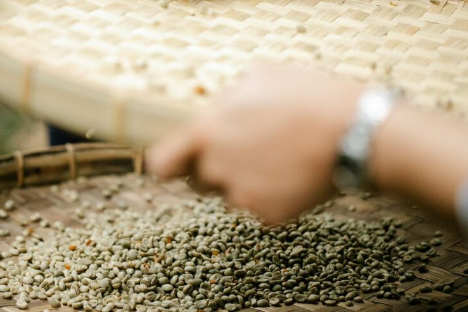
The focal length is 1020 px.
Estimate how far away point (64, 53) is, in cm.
69.7
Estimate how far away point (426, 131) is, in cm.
60.1
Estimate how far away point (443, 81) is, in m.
0.721
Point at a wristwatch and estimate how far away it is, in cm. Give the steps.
Location: (362, 138)
Edges: (341, 187), (382, 87)
Span in pixels = √((382 − 341)² + (187 − 87)²) = 108 px
Physical span ≈ 6.5 cm
Depth = focal length × physical span / span in pixels = 1020 × 6.5 / 108 = 61.4 cm
